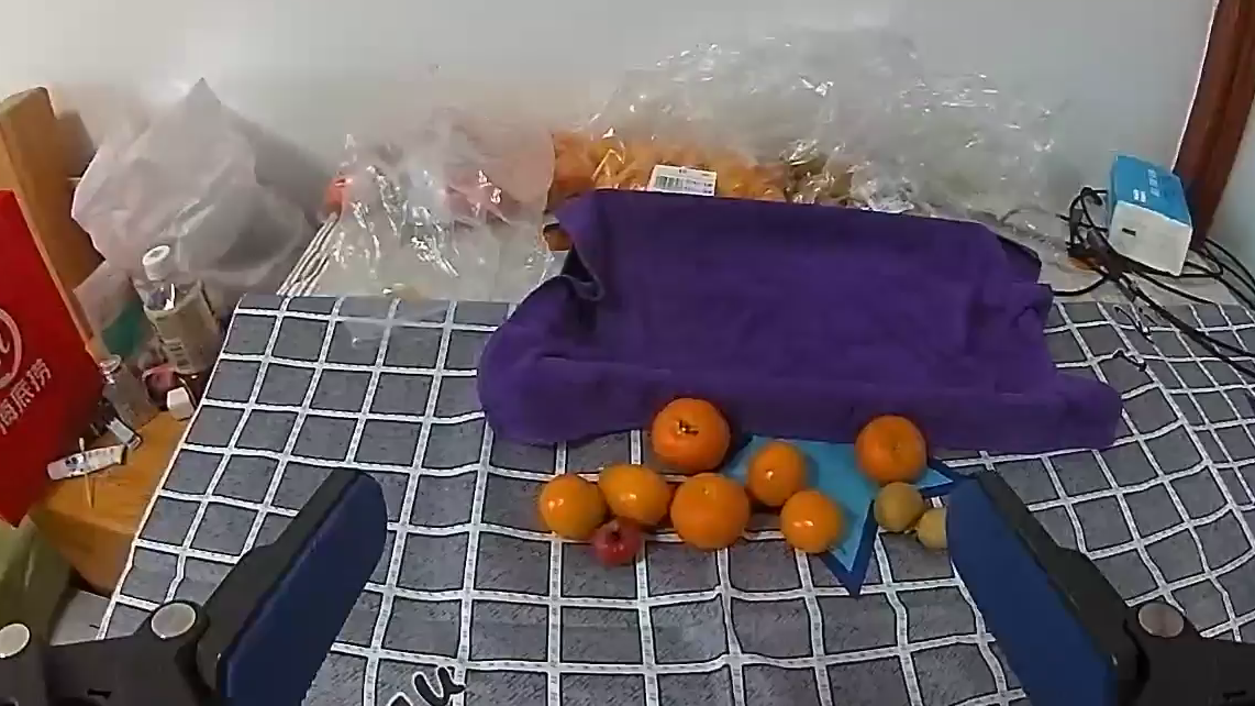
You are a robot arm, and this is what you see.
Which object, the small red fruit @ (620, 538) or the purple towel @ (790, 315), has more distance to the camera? the purple towel
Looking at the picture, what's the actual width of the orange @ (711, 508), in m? about 0.039 m
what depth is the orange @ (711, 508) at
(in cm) about 31.4 cm
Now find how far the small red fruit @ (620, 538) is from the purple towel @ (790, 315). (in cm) about 21.7 cm
